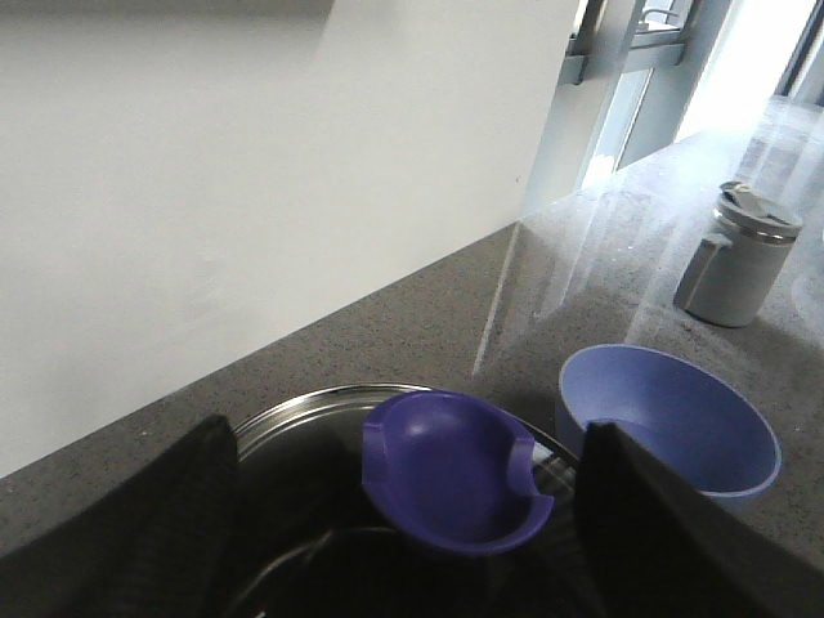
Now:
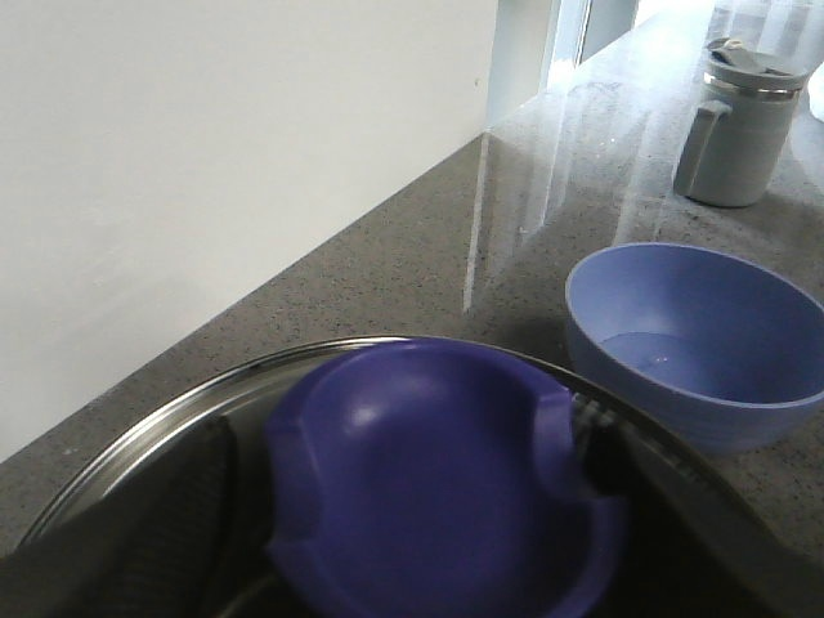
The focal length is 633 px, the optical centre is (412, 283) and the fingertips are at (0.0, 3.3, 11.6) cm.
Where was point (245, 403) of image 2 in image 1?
[329, 413]
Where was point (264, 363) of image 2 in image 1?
[341, 390]
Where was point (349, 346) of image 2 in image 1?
[400, 389]
